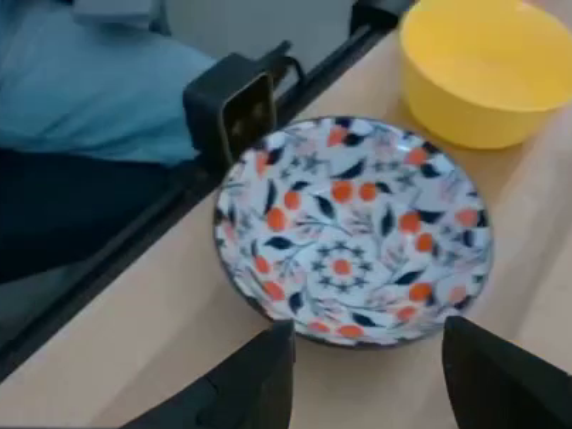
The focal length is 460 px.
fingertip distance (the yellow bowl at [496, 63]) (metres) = 0.290
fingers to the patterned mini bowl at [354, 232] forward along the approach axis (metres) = 0.139
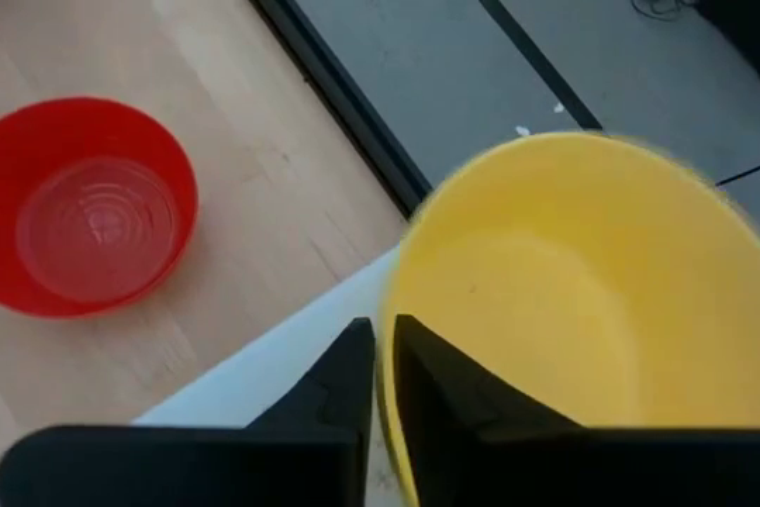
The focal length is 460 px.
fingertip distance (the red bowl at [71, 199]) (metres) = 0.237
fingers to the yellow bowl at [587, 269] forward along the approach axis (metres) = 0.039
